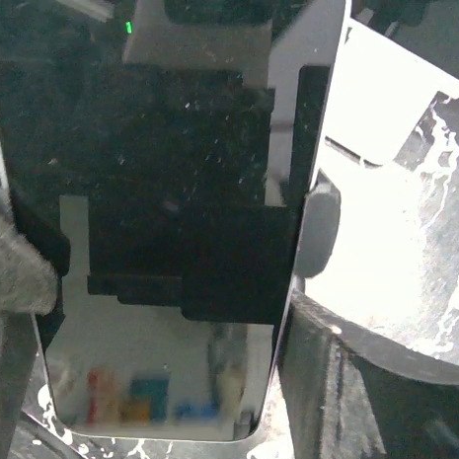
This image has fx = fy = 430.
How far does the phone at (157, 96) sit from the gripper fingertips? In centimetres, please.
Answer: About 8.6 centimetres straight-line.
